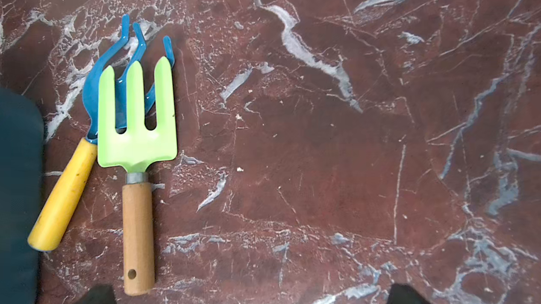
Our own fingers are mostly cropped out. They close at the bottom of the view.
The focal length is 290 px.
Q: The spare rake seen at 68,189 closer than 600 mm to the fingertips?
A) No
B) Yes
A: B) Yes
Q: What's the forward offset of the green fork seen at 137,131 from the fingertips along the tool axis?
A) 166 mm
B) 94 mm
A: A) 166 mm
Q: What's the sideways correction so the jaws line up with the green fork seen at 137,131?
A) right: 101 mm
B) left: 101 mm
A: B) left: 101 mm
